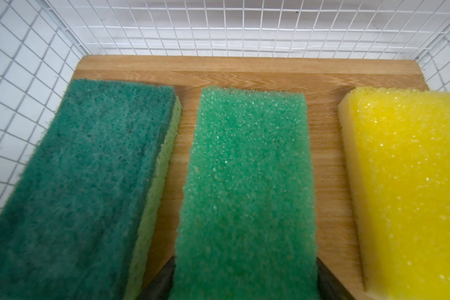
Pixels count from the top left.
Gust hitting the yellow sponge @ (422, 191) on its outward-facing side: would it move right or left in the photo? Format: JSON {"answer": "left"}
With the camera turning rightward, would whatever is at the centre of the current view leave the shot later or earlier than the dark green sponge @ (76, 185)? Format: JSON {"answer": "later"}
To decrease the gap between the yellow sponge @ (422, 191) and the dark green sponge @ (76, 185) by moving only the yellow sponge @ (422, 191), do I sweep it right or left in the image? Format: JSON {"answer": "left"}
